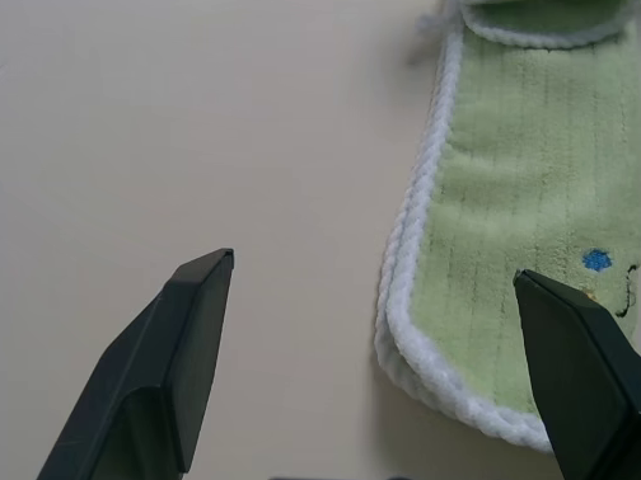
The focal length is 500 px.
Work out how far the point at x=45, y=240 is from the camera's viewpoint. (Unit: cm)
~26.0 centimeters
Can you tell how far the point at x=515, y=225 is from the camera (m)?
~0.215 meters
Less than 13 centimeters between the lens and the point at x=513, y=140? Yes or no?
No
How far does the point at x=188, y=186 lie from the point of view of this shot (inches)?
~10.5 inches
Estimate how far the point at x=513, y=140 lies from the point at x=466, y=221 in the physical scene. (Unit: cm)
~5.3 centimeters
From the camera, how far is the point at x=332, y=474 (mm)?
~189 millimeters
